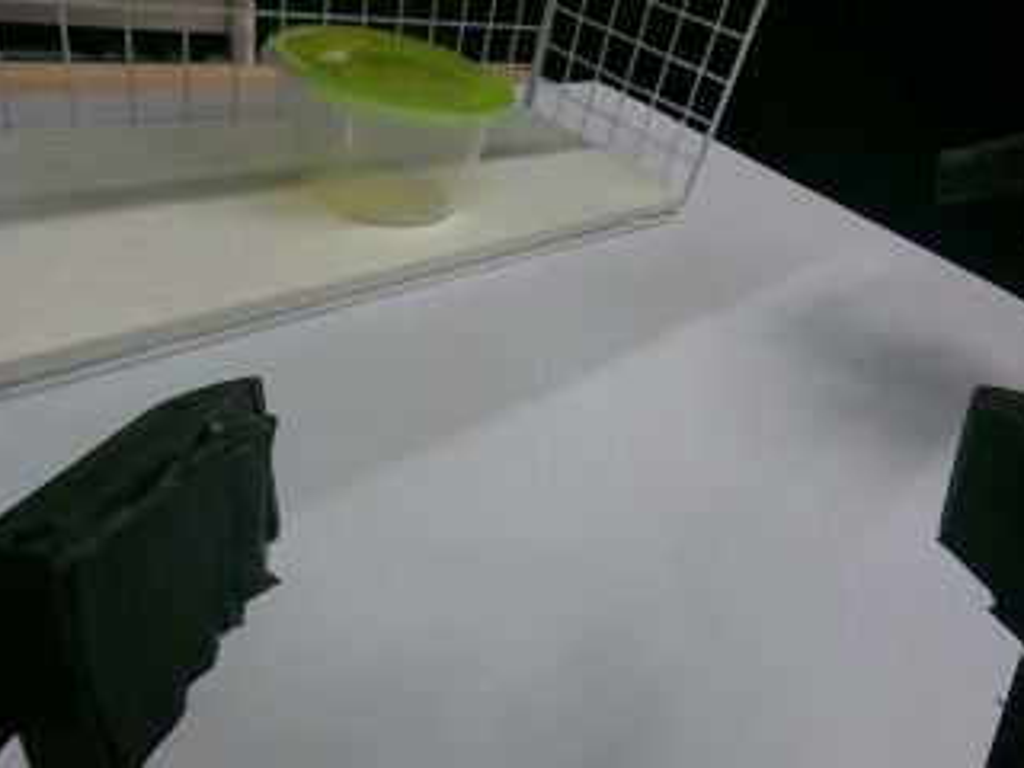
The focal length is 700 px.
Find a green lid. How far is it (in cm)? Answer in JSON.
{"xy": [376, 72], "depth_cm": 31.8}
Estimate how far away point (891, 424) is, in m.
0.337
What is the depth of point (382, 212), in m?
0.320
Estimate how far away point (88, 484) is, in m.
0.063
